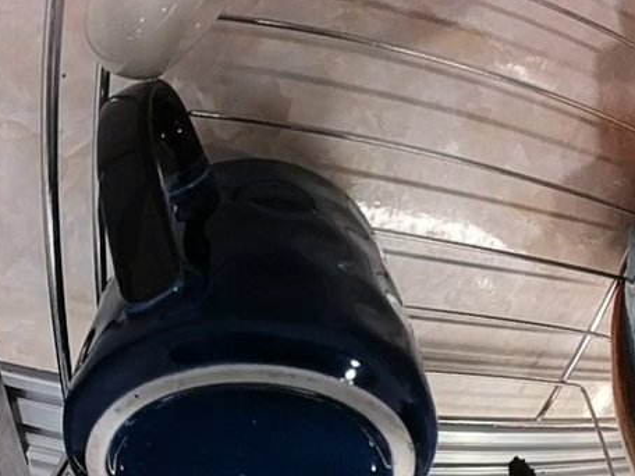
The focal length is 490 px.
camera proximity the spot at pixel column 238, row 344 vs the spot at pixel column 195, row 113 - The spot at pixel column 238, row 344
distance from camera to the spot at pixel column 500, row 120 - 18 cm
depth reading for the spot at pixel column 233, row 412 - 8 cm
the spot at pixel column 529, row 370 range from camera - 24 cm
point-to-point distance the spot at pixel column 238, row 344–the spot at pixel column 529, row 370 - 21 cm
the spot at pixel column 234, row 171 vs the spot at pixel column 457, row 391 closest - The spot at pixel column 234, row 171
